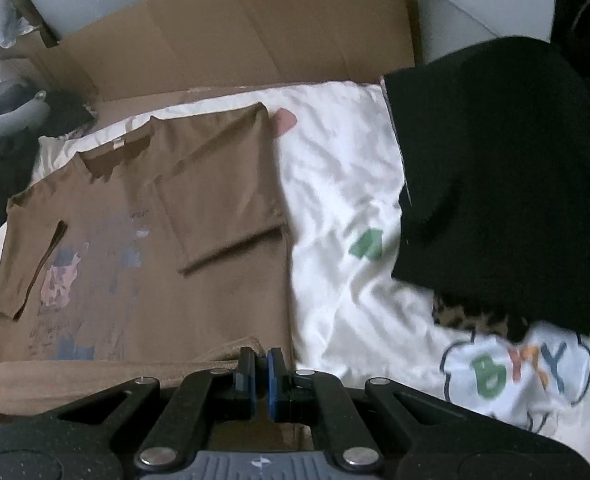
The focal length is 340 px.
| the spot at pixel [466, 297] camera distance (inches) | 10.6 |
| the spot at pixel [375, 325] or the spot at pixel [133, 276] farther away | spot at pixel [133, 276] |
| estimated 3D distance, the spot at pixel [133, 276] to the spot at pixel [402, 207] (inches) | 12.2 |
| lens-to-spot at pixel [402, 207] distance (inches) | 12.1 |
| camera-to-spot at pixel [375, 73] distance (inches) | 18.4 |
| the spot at pixel [374, 282] vs the spot at pixel [72, 195] nearer | spot at pixel [374, 282] |
